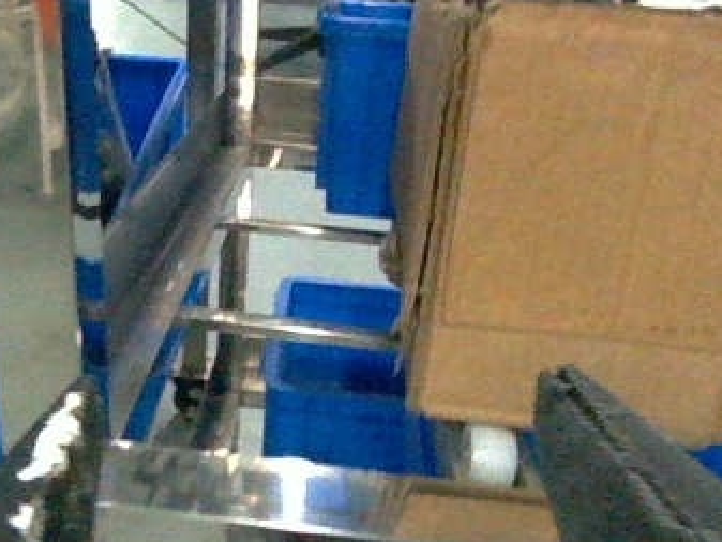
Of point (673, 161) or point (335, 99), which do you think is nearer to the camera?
point (673, 161)

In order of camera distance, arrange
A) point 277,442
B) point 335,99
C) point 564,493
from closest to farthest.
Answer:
point 564,493 → point 335,99 → point 277,442

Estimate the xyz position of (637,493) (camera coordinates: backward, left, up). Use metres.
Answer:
(-0.085, -0.025, -0.020)

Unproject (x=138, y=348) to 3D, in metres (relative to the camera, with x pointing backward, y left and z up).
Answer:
(-0.535, 0.140, -0.048)

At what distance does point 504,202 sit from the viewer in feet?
1.297

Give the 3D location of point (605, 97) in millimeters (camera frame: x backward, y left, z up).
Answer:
(-379, -103, 75)

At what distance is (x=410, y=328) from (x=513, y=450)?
76mm

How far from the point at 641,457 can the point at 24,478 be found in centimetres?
5.7

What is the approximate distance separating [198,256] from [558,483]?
2.002ft

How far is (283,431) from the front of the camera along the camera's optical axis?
3.170 ft

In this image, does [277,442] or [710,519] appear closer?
[710,519]

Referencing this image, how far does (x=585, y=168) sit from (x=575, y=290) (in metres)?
0.058

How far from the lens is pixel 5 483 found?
7.8cm

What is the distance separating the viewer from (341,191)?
813mm

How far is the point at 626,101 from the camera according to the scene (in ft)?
1.247

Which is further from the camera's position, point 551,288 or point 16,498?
point 551,288

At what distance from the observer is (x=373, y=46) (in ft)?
2.464

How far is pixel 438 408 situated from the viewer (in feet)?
1.440

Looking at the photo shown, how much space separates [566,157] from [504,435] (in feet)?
0.460

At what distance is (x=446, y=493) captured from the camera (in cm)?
40.2

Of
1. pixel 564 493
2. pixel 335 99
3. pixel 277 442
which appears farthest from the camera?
pixel 277 442

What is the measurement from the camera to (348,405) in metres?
0.935
